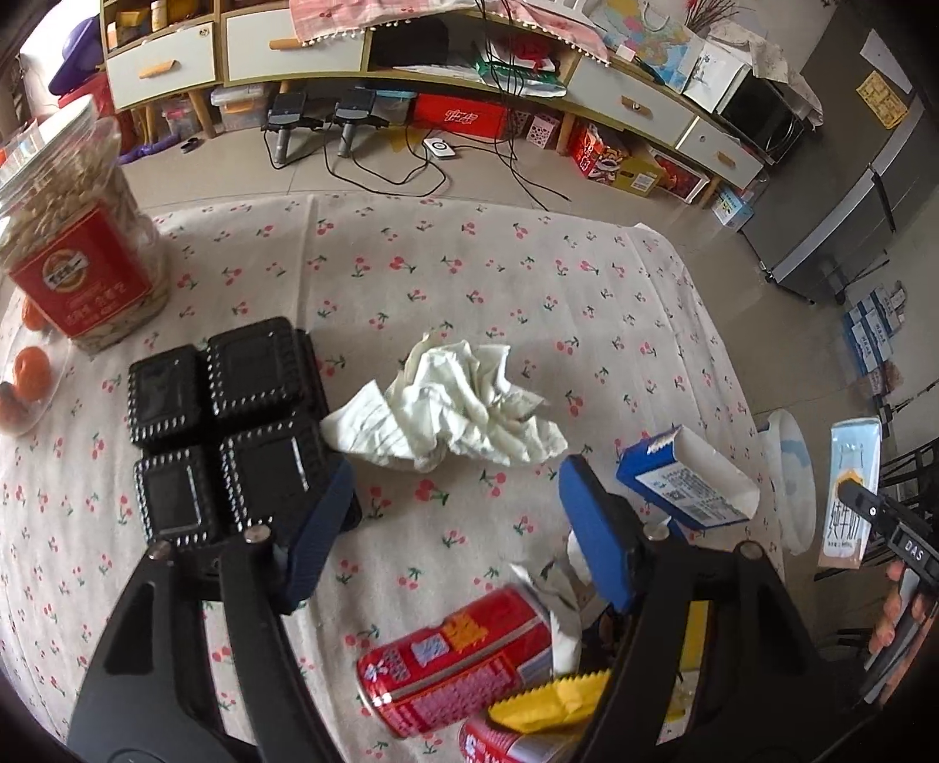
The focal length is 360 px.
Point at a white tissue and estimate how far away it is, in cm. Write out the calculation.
Location: (455, 398)
Edges: (340, 408), (538, 395)
Size in the image = sqrt((538 - 340)**2 + (408 - 395)**2) = 198 px
Actual size ~ 9.4 cm
Depth = focal length * actual size / size in the image = 360 * 9.4 / 198 = 17.1 cm
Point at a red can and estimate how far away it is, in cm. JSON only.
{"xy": [428, 679], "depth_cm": 10.3}
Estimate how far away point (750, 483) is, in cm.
16.1
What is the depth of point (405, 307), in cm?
22.6
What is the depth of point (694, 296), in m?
0.33
